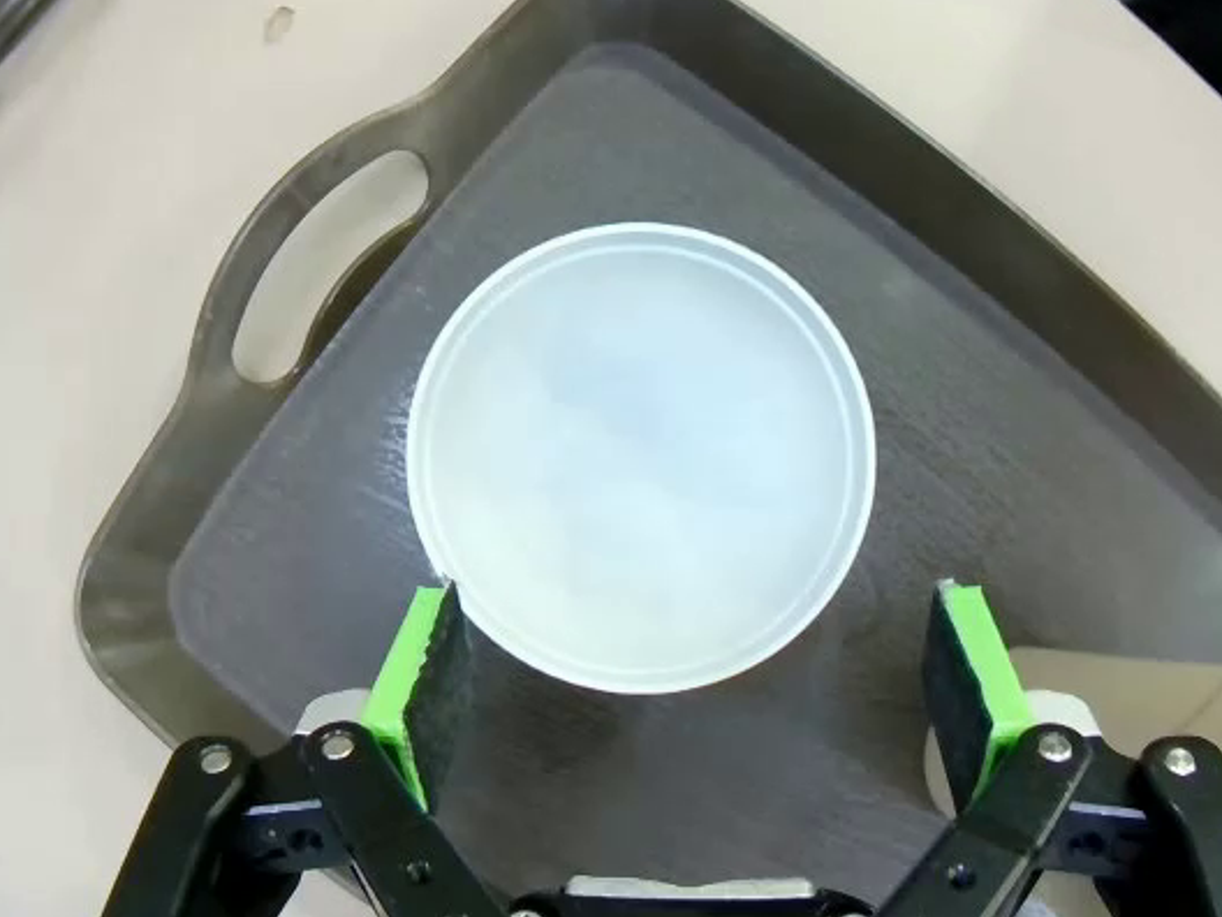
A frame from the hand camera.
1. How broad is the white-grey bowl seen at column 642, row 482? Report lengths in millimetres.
112 millimetres.
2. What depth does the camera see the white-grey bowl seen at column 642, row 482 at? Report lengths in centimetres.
22.9 centimetres.
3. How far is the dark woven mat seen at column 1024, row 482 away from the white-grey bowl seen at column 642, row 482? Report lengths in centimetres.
12.8 centimetres.
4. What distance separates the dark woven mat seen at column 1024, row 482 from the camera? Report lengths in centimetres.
26.2 centimetres.
